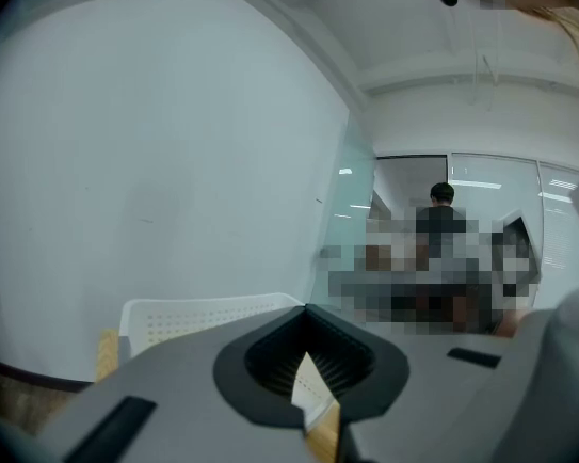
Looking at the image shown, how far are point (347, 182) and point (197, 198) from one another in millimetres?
1241

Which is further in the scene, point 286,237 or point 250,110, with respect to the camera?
point 286,237

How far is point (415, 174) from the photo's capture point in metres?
1.793

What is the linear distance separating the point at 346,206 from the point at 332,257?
0.505m

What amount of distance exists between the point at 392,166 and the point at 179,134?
8.391ft

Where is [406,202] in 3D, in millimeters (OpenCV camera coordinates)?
(1726, -430, 1999)

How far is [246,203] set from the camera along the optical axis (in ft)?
2.784

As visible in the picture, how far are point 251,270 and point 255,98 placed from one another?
982mm

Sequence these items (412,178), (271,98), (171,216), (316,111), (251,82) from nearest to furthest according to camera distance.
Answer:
(171,216)
(251,82)
(271,98)
(316,111)
(412,178)

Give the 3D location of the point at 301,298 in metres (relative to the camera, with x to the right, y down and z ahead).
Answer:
(0.095, 0.579, 1.339)

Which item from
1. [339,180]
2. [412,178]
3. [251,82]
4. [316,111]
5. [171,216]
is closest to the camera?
[171,216]

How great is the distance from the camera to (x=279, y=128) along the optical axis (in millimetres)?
877

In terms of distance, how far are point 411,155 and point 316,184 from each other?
4.613 feet

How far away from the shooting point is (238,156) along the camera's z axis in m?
0.758

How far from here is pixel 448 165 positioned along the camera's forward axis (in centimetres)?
119.5

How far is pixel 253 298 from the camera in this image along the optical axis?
1.190ft

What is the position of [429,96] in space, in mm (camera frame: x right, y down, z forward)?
(1814, -1805, 1269)

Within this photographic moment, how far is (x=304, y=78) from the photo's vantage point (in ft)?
2.932

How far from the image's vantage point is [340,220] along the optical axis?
142.9 cm

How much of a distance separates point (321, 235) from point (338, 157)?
2.349ft

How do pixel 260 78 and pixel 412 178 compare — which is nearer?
pixel 260 78

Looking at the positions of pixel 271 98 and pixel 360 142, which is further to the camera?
pixel 360 142

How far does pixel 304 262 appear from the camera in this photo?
127.9cm
